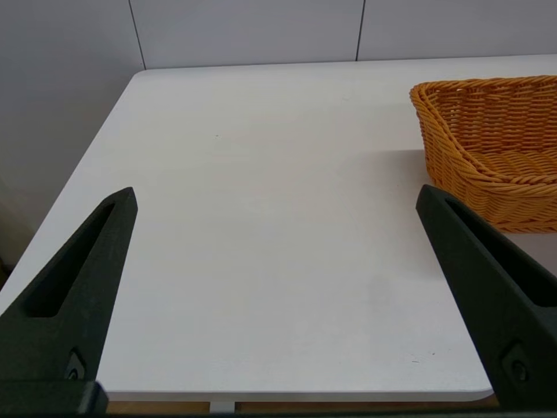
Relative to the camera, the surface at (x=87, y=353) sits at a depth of 3.0 in.
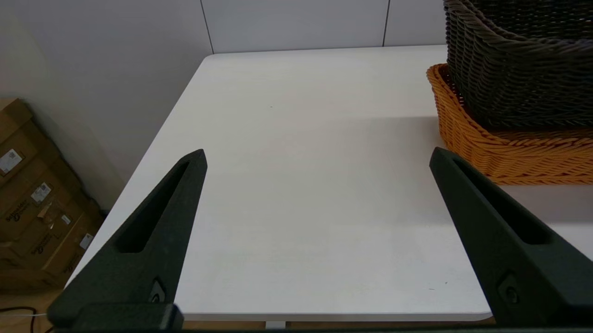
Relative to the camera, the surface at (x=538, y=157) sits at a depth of 12.5 in.
